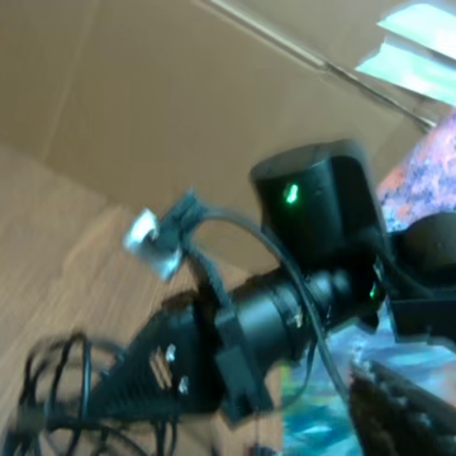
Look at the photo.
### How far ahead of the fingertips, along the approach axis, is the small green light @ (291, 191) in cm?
roughly 15.7 centimetres

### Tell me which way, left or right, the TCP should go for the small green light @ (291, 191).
right

